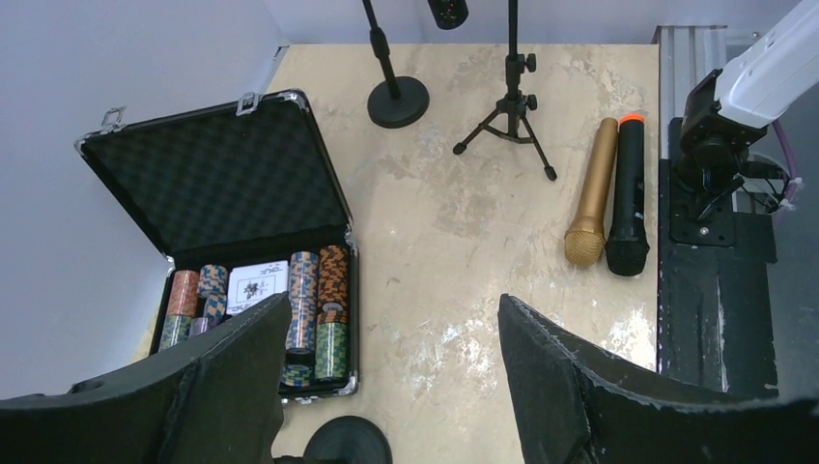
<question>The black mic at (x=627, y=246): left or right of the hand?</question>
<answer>In this image, the black mic at (x=627, y=246) sits on the gripper's right.</answer>
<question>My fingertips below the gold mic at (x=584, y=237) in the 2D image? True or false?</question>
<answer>True.</answer>
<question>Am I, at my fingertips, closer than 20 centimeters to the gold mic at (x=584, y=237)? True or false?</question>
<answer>false</answer>
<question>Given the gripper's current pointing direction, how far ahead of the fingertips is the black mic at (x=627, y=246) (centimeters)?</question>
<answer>The axial distance from the jaws to the black mic at (x=627, y=246) is 23.8 centimeters.</answer>
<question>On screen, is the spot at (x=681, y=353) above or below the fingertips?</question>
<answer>The spot at (x=681, y=353) appears below the fingertips in the photo.</answer>
